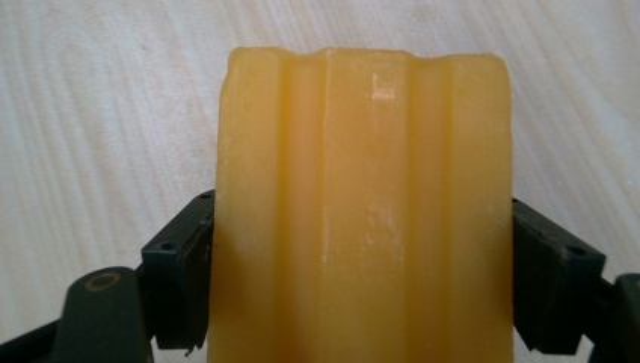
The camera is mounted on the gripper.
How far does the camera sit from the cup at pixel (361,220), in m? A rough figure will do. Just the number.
0.07
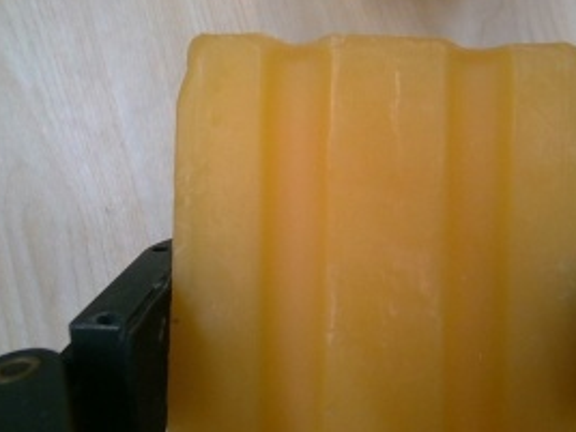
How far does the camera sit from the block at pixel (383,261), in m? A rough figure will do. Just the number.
0.07
